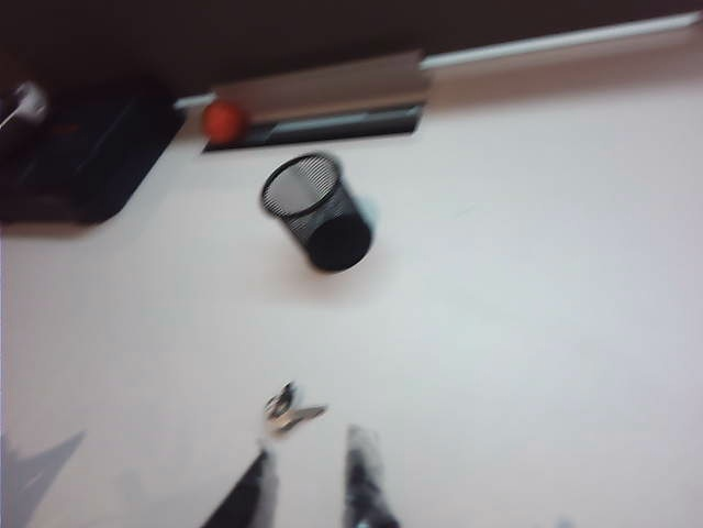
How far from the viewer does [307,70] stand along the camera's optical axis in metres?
0.757

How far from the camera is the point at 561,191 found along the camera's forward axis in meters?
0.496

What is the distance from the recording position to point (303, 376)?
1.575 feet

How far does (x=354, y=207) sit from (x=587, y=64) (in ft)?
1.106

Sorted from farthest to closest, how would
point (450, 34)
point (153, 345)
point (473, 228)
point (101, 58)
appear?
point (101, 58) > point (450, 34) > point (153, 345) > point (473, 228)

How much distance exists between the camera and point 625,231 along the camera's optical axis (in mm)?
441

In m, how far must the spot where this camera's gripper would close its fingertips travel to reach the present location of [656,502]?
0.316

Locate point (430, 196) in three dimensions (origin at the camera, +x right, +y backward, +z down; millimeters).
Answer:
(82, -563, -75)

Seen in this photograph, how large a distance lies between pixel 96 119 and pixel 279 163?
13.41 inches

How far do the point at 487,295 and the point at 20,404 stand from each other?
0.582 metres

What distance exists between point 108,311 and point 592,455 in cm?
59.5

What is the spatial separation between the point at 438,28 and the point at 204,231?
41.4 centimetres

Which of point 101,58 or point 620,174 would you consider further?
point 101,58

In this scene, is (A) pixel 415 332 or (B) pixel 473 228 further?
(B) pixel 473 228

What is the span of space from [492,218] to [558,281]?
10.2cm

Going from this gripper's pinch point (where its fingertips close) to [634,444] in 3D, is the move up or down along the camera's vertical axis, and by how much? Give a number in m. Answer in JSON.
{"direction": "down", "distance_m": 0.086}

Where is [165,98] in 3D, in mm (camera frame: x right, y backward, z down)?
(-334, -872, -285)

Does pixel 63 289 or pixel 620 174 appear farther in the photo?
pixel 63 289

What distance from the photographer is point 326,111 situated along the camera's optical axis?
0.768 metres

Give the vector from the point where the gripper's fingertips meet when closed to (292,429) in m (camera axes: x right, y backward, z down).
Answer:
(-0.050, -0.354, 0.113)

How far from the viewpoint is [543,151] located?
538mm

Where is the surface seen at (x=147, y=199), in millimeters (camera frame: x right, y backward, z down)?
(-341, -814, -102)

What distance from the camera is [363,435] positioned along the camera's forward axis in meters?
0.420

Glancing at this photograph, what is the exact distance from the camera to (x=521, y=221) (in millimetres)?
491

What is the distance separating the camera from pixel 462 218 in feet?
1.720

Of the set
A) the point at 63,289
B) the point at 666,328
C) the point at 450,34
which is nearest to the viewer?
the point at 666,328

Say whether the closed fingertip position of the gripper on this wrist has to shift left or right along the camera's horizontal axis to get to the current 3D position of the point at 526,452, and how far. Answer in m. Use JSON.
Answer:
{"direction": "right", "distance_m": 0.131}
